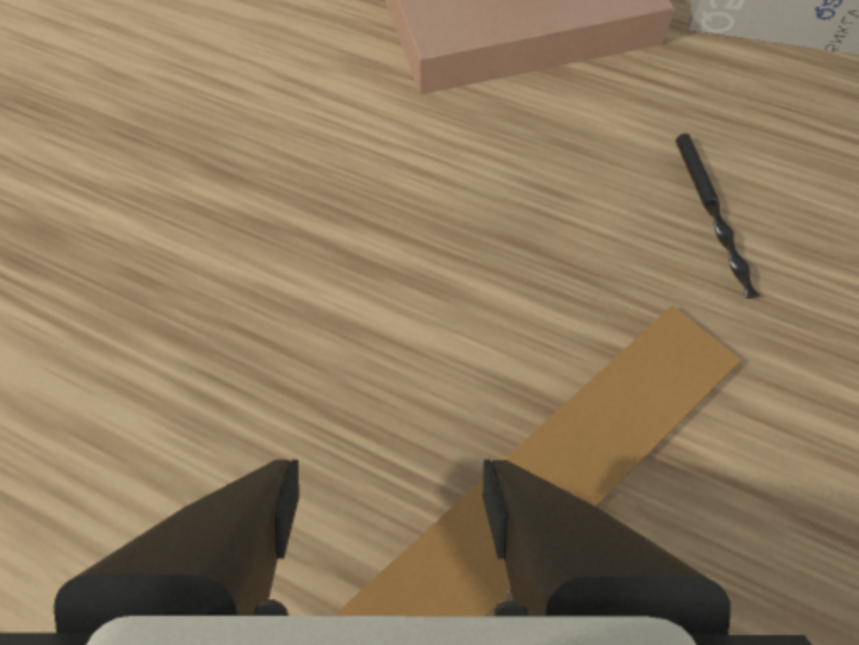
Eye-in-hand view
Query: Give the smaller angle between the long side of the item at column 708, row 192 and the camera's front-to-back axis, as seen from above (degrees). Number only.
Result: 12
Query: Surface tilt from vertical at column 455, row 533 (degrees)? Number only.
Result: 90
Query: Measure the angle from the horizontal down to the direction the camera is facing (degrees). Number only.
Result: 62
